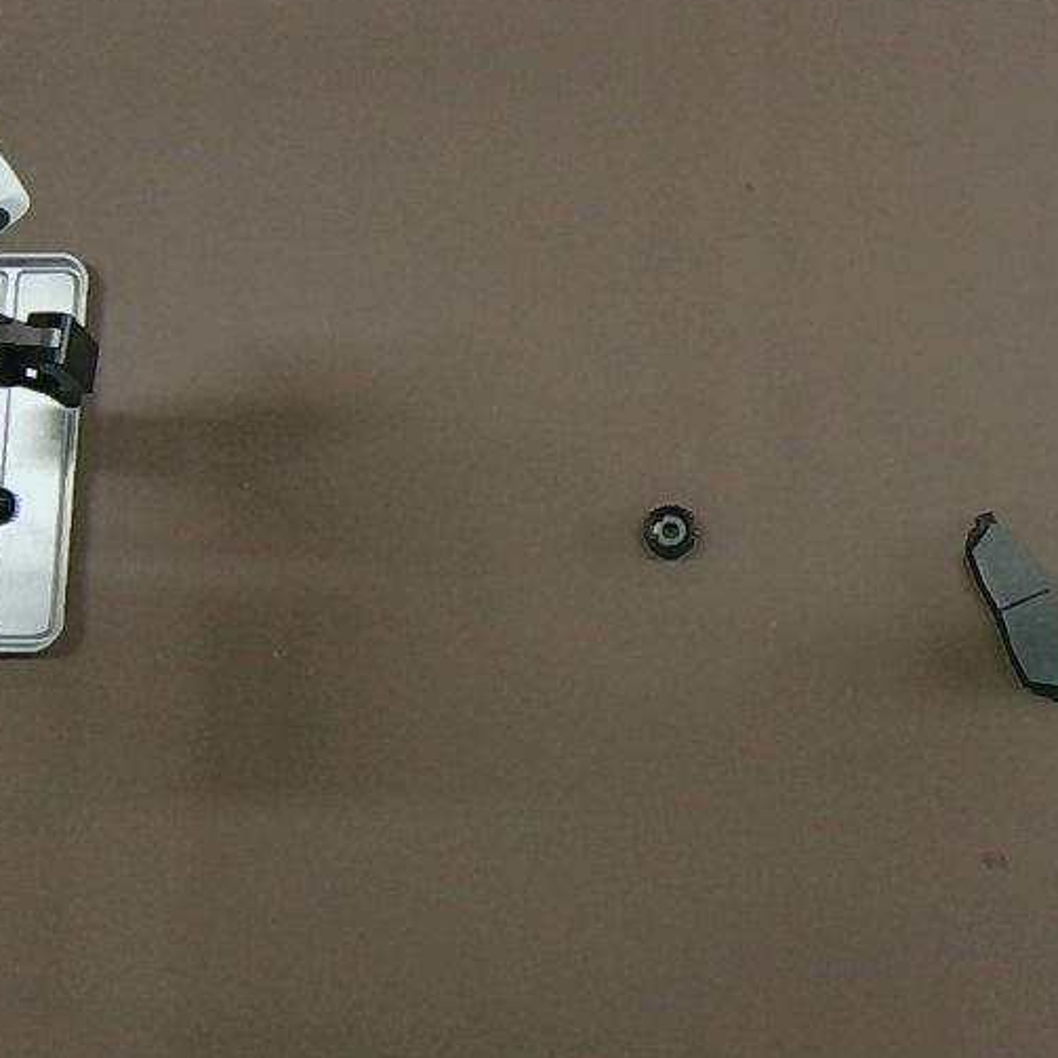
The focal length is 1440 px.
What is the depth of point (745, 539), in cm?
87.5
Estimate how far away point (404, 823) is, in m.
0.851
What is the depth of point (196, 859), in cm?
84.6
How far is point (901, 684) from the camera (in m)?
0.860
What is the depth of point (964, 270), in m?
0.897
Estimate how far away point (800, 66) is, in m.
0.920
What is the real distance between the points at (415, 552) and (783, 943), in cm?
31.9
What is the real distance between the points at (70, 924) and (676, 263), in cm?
52.3
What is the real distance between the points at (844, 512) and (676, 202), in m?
0.220
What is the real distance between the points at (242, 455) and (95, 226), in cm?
17.1
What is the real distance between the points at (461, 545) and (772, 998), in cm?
32.5
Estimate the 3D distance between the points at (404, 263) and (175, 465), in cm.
18.6
